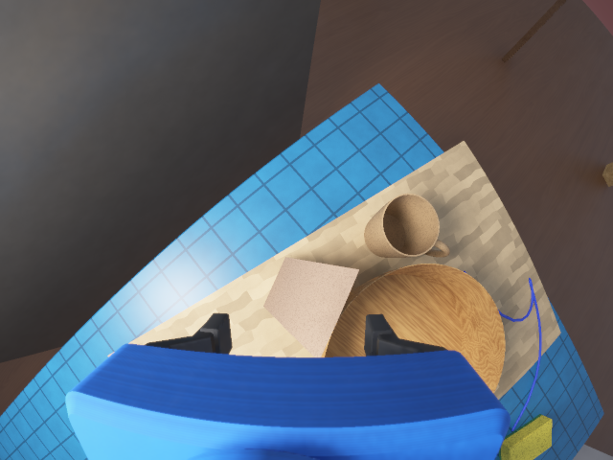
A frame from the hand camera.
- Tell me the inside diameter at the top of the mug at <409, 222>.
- 0.072 meters
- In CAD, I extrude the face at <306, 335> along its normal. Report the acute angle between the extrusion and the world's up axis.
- 75 degrees
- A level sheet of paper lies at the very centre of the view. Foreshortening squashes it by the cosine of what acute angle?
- 10 degrees
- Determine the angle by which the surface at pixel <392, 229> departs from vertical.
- 90 degrees
